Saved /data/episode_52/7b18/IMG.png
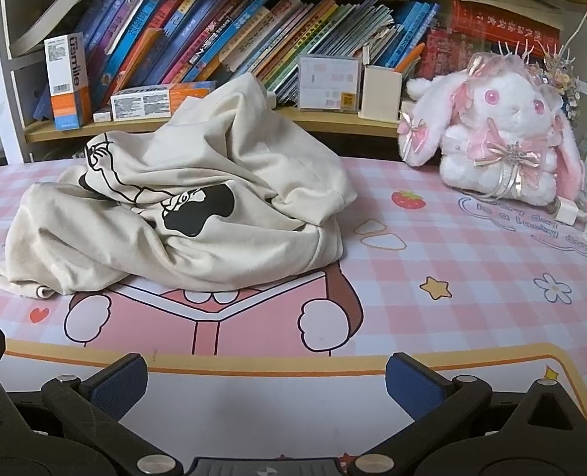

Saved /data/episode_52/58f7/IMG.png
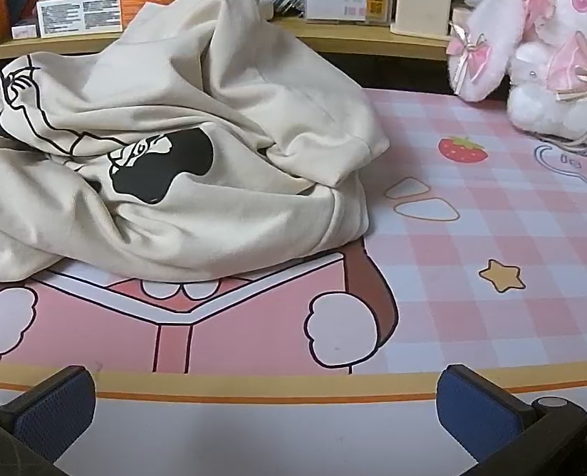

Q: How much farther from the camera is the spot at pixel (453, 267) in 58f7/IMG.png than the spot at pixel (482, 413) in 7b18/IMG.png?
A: 19.6 centimetres
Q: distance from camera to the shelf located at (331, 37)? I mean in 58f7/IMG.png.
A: 45.9 centimetres
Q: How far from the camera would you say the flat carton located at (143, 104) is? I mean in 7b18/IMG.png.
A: 46.1 centimetres
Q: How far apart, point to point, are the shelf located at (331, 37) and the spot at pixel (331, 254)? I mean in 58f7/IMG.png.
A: 26.6 centimetres
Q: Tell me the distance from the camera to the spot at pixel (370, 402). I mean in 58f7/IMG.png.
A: 20.2 centimetres
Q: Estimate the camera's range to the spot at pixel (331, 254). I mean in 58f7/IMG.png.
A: 27.4 centimetres
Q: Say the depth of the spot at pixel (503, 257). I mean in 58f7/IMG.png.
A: 27.9 centimetres
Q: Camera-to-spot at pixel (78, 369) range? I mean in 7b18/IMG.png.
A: 18.5 centimetres
